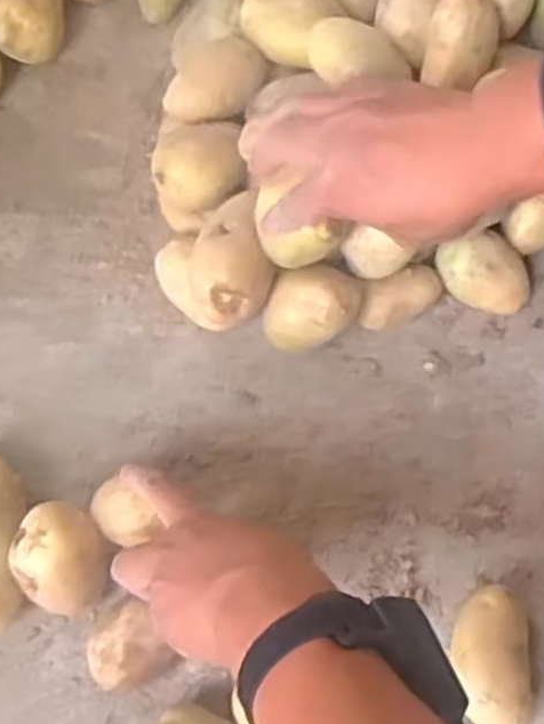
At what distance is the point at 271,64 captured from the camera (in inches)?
24.63

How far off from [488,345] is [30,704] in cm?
39.3

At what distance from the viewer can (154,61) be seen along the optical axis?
2.376 ft

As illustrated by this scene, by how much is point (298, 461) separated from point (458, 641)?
0.17 metres

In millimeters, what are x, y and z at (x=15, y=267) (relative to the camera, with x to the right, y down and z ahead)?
(-187, -67, 675)

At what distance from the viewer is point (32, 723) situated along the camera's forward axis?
21.83 inches

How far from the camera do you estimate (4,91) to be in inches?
28.58

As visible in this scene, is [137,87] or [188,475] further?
[137,87]

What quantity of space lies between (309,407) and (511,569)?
0.18 metres

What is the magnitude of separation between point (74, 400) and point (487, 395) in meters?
0.29

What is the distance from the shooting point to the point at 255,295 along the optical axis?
0.56 metres

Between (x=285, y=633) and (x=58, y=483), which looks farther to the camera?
(x=58, y=483)

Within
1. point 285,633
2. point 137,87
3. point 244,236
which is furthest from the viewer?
point 137,87

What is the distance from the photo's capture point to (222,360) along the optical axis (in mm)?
629

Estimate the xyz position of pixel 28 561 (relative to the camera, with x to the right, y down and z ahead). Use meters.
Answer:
(-0.144, 0.121, 0.528)

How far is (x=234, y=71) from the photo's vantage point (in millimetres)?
611

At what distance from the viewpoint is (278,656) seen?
14.25 inches

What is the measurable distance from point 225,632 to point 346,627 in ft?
0.23

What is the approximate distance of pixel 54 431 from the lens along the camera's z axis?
2.054 feet

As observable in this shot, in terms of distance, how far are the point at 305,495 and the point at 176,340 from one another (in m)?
0.15

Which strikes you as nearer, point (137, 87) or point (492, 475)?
point (492, 475)

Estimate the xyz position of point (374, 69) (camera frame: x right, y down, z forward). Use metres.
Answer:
(0.068, -0.187, 0.564)

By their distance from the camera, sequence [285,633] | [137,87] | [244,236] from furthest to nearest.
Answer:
[137,87], [244,236], [285,633]
